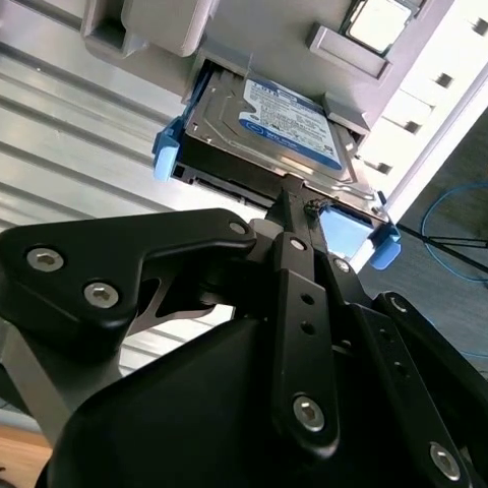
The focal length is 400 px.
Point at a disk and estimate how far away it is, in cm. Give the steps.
Pixel: (285, 122)
Edge pixels: (202, 96), (362, 167)
Span in the image = sqrt((362 - 202)^2 + (167 - 96)^2) = 175 px
Physical span: about 9.5 cm
Distance from the camera = focal length * physical span / span in the image = 400 * 9.5 / 175 = 21.7 cm
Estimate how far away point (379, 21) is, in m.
0.26
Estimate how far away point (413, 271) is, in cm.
145.1
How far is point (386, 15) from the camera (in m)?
0.26
